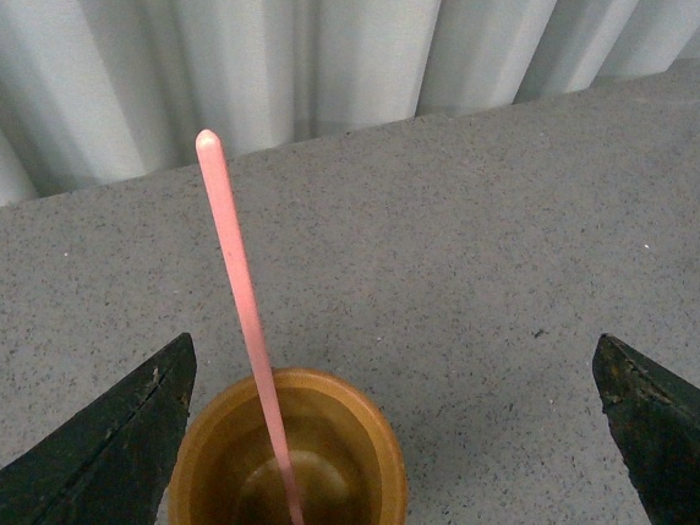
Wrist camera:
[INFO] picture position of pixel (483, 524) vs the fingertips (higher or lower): lower
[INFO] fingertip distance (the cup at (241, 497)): 0.15 metres
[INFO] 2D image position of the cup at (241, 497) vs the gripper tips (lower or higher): lower
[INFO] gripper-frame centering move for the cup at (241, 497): left 0.05 metres, then down 0.13 metres
